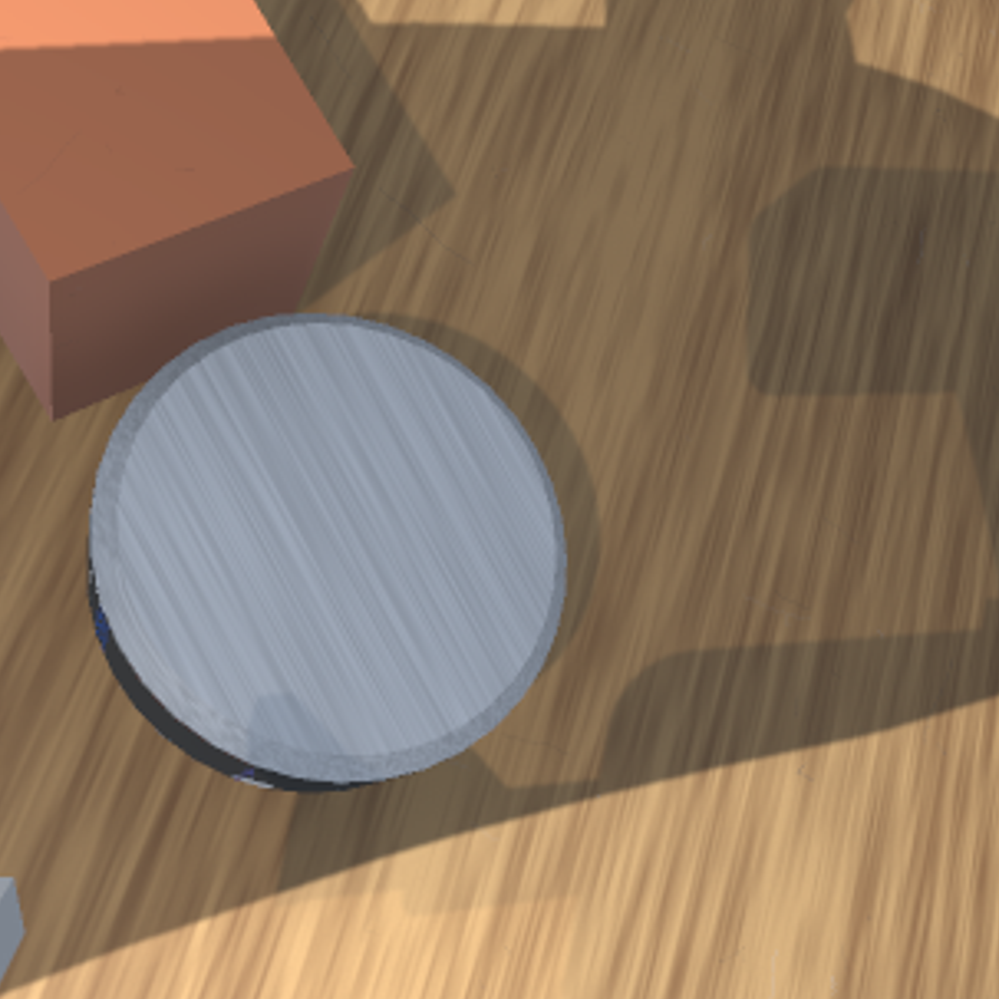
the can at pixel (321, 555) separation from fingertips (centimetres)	9.2
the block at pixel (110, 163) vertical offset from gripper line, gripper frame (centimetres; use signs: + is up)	6.3
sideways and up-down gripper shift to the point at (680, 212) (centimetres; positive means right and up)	(4.7, 4.7)
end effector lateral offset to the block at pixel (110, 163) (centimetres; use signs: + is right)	-6.2
